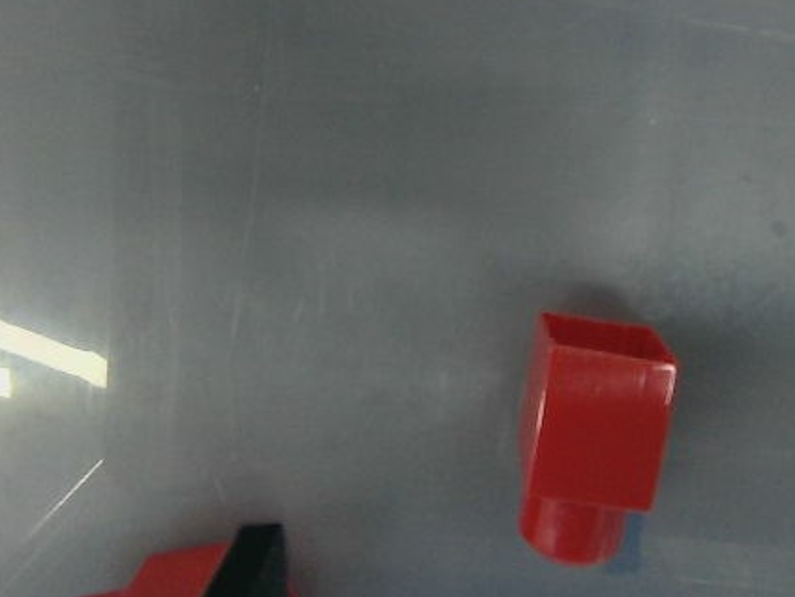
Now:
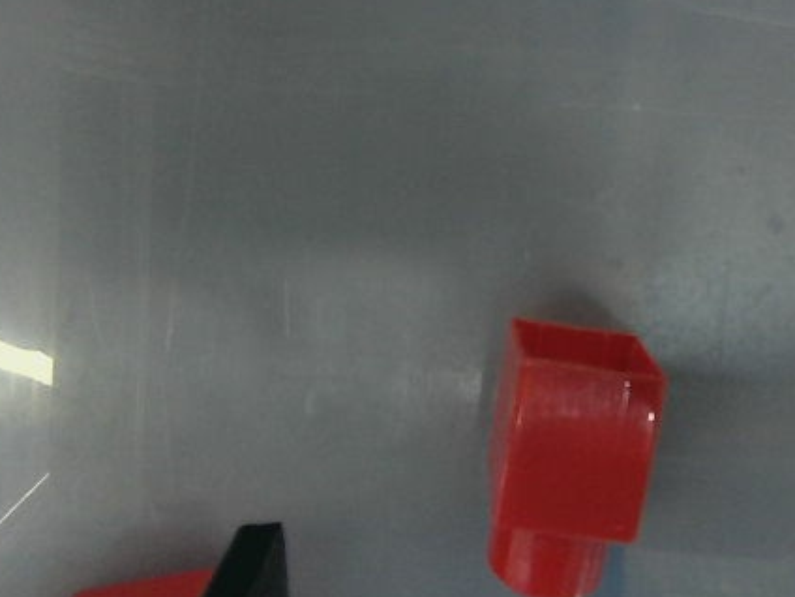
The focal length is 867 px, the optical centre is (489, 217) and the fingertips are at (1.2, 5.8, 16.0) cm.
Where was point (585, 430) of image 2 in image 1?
[607, 409]
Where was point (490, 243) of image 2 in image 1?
[519, 244]
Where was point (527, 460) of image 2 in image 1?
[555, 435]
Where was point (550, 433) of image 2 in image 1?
[575, 411]
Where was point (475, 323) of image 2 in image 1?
[505, 318]
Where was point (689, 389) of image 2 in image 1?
[698, 379]
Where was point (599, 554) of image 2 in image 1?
[618, 523]
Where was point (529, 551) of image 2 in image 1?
[556, 518]
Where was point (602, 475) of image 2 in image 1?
[622, 450]
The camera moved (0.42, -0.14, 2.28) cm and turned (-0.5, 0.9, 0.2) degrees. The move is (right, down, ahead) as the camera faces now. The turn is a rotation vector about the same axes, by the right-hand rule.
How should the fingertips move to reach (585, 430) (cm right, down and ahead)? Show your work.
Match in image 1: (607, 409)
Lens distortion: small
Corrected for the turn = (607, 409) rotated by (0.5, -0.9, -0.2) degrees = (594, 400)
Shift in y = 400 − 430 = -30 px
Pixels from centre = 400 − 217 = 183 px
Depth = (focal length × move down − pixels from centre × move ahead) / shift = (867 × (-0.14) − 183 × 2.28) / (-30) = (-121.38 − 417.24) / (-30) = -538.62 / (-30) = 18.0 cm
Right of the camera = (x − centre x) × depth / focal length = (585 − 489) × 18.0 / 867 = 2.0 cm
Down from the camera = (y − centre y) × depth / focal length = (430 − 217) × 18.0 / 867 = 4.4 cm
From the fingertips = (right, down, depth) − fingertips = (2.0, 4.4, 18.0) − (1.2, 5.8, 16.0) = (0.8, -1.4, 2.0) cm
Between the fingers? no
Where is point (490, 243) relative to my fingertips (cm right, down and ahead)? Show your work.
Match in image 1: (519, 244)
Lens distortion: small
Corrected for the turn = (519, 244) rotated by (0.5, -0.9, -0.2) degrees = (505, 236)
Shift in x = 505 − 490 = 15 px
Pixels from centre = 505 − 489 = 16 px
Depth = (focal length × move right − pixels from centre × move ahead) / shift = (867 × 0.42 − 16 × 2.28) / 15 = (364.14 − 36.48) / 15 = 327.66 / 15 = 21.8 cm
Right of the camera = (x − centre x) × depth / focal length = (490 − 489) × 21.8 / 867 = 0.0 cm
Down from the camera = (y − centre y) × depth / focal length = (243 − 217) × 21.8 / 867 = 0.7 cm
From the fingertips = (right, down, depth) − fingertips = (0.0, 0.7, 21.8) − (1.2, 5.8, 16.0) = (-1.2, -5.1, 5.8) cm
Between the fingers? no
